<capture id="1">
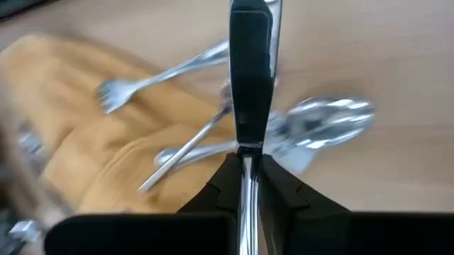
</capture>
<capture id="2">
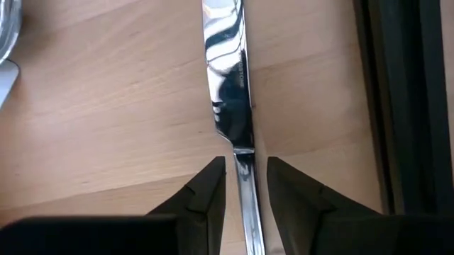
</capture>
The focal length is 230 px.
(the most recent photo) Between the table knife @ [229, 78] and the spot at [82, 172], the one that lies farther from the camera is the spot at [82, 172].
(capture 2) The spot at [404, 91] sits 9.8 cm from the camera.
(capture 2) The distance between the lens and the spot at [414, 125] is 10.0 cm.
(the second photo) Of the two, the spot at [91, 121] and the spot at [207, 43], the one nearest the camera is the spot at [207, 43].
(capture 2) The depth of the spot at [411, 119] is 9.9 cm.
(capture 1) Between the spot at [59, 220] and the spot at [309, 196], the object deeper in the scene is the spot at [59, 220].
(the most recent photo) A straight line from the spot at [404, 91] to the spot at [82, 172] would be 18.5 cm long.
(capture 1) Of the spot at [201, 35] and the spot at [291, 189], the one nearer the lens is the spot at [291, 189].
